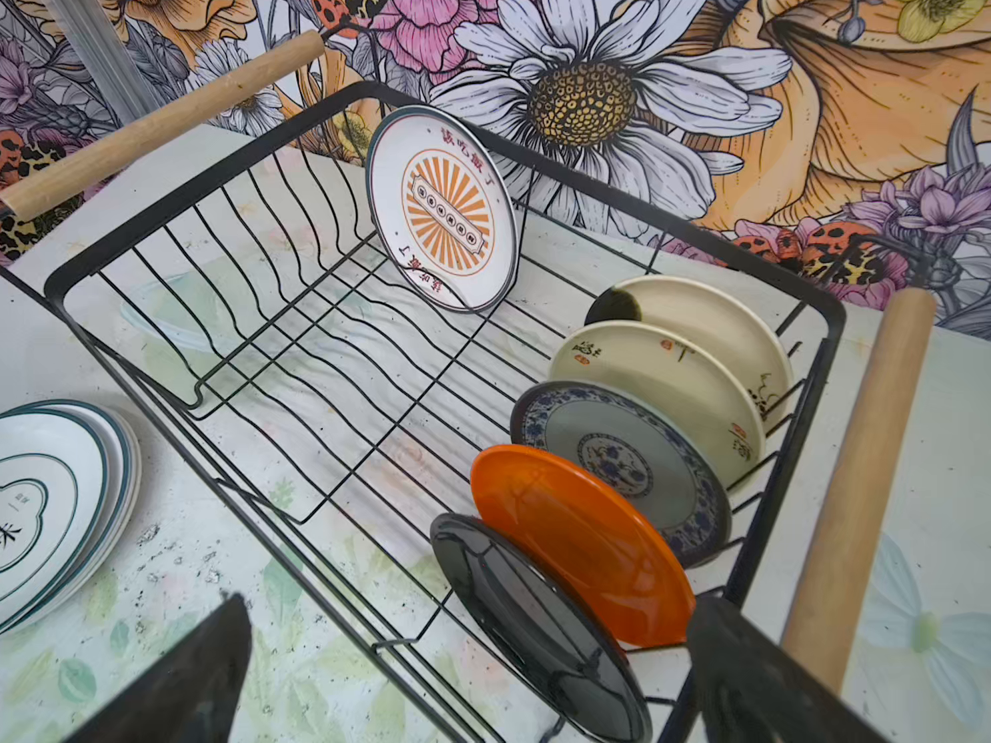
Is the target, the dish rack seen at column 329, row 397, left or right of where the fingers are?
left
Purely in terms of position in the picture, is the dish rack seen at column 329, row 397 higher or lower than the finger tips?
higher
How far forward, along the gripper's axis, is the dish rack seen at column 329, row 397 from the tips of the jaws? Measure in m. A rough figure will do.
0.31
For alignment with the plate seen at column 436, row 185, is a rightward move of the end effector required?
no
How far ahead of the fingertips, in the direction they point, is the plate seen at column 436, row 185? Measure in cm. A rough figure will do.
37
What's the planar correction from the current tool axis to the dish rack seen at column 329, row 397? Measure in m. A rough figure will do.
left by 0.13; down by 0.13
